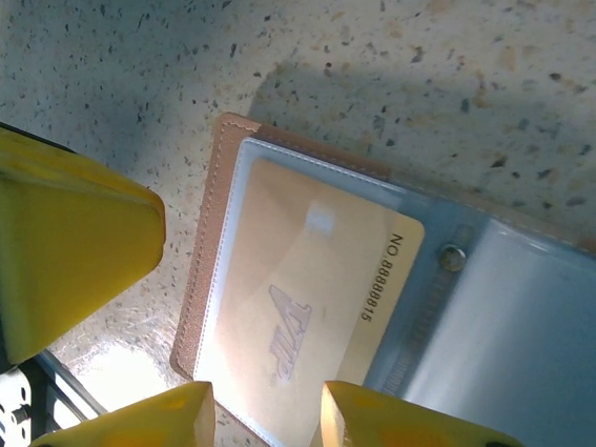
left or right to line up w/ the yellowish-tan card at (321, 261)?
Right.

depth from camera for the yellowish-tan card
11.3 centimetres.

